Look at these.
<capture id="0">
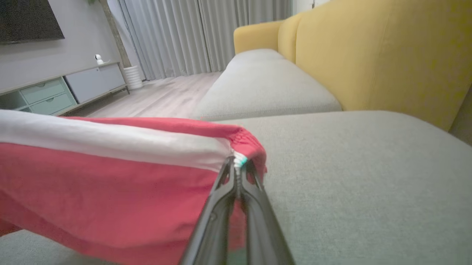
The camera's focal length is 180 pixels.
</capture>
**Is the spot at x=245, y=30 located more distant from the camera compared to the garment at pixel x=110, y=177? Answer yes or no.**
yes

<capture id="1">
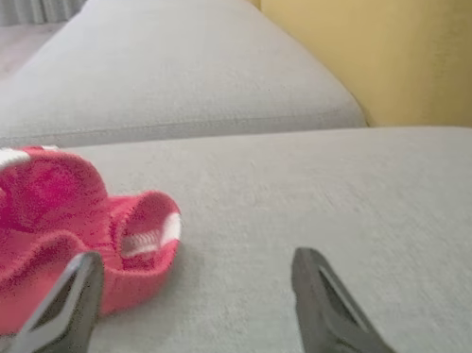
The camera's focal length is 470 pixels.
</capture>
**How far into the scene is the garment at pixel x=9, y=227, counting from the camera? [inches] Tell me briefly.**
That's 8.6 inches.

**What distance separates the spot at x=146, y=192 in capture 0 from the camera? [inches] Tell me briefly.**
Close to 4.6 inches.

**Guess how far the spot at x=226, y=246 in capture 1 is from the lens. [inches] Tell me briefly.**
Somewhere near 10.6 inches.

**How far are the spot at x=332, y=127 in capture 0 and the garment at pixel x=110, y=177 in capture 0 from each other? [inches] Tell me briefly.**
I get 15.0 inches.

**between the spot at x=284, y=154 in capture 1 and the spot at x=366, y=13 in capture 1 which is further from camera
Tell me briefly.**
I think the spot at x=366, y=13 in capture 1.

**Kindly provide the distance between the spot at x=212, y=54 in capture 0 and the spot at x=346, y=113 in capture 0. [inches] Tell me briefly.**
Just about 140.4 inches.

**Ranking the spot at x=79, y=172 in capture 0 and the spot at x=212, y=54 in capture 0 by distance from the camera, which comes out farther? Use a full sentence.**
The spot at x=212, y=54 in capture 0 is the more distant one.

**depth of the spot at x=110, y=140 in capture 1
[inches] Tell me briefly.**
Depth: 23.2 inches.

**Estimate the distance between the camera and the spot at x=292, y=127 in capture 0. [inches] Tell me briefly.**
Somewhere near 15.5 inches.

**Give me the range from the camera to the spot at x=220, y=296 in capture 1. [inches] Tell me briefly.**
9.1 inches or so.

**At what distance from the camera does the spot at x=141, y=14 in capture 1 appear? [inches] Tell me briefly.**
It's about 43.4 inches away.

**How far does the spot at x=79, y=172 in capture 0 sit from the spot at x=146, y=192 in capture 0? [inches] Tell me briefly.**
Just about 1.8 inches.

